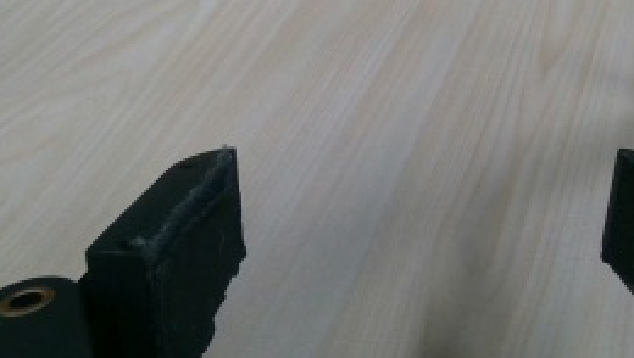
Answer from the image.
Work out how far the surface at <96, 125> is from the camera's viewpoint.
Depth: 216 millimeters.

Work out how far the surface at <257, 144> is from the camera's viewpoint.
Depth: 204 millimeters.

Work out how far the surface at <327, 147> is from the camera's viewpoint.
Depth: 200 millimeters.

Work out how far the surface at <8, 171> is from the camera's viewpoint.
Depth: 205 millimeters.

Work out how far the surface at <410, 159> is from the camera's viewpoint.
Depth: 194 millimeters.

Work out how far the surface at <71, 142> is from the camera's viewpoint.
Depth: 212 millimeters.

